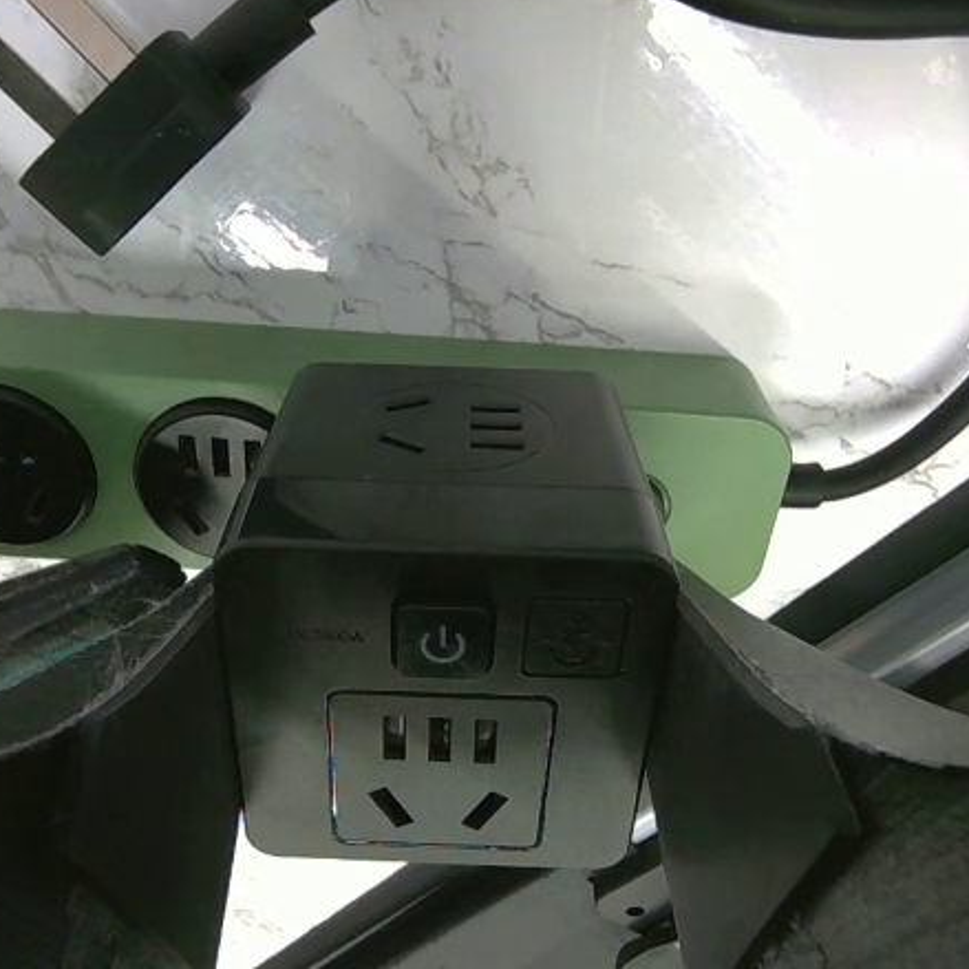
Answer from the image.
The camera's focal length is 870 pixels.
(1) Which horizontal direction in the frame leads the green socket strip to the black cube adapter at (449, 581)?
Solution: left
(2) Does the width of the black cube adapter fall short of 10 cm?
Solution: yep
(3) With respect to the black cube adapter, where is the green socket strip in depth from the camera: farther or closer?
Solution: farther
